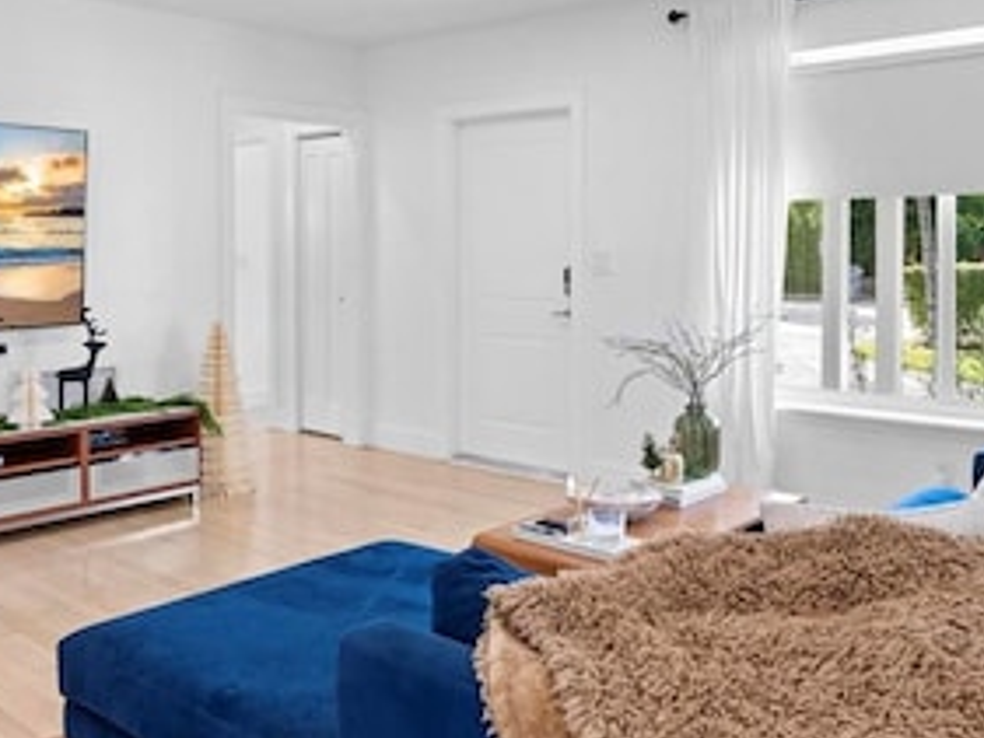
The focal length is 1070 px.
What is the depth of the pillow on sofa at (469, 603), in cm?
161.9
